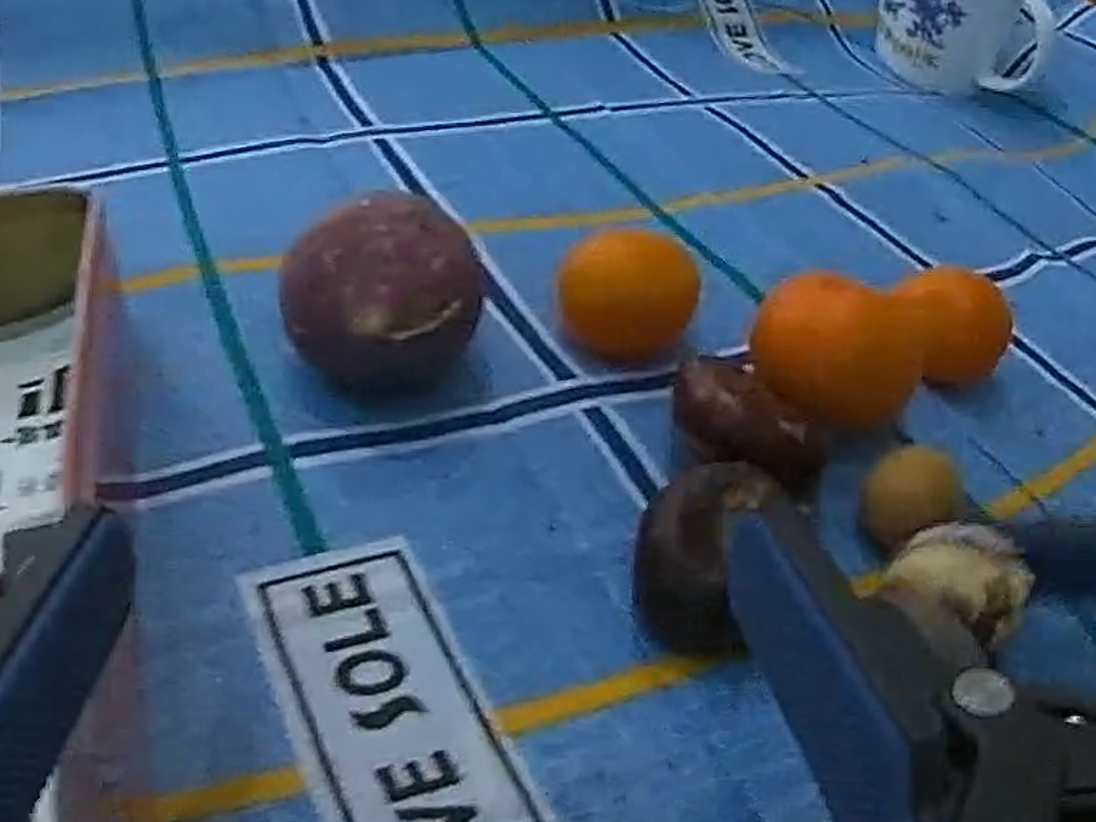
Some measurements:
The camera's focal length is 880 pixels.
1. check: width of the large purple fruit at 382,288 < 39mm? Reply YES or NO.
NO
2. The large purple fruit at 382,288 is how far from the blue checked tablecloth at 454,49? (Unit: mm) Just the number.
242
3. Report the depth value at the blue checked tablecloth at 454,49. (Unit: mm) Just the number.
410
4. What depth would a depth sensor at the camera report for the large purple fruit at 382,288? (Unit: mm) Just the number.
198
